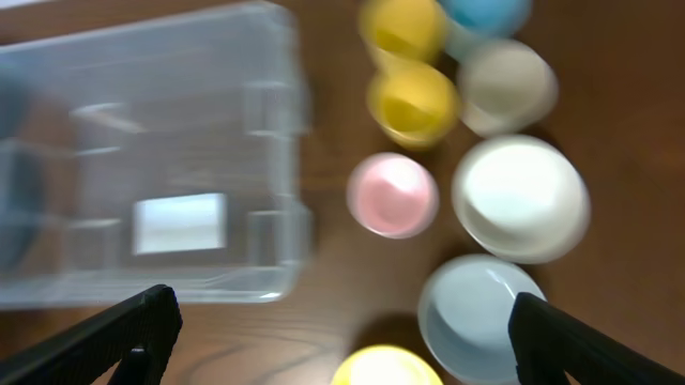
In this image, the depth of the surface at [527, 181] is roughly 38.0 centimetres.
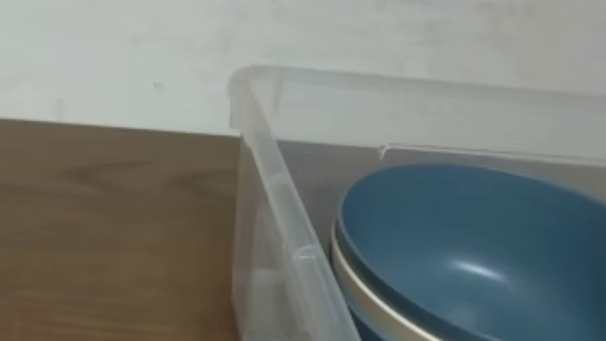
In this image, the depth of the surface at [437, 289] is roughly 36.2 centimetres.
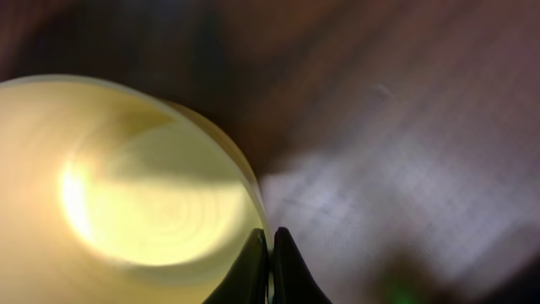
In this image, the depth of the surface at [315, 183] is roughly 12.4 centimetres.
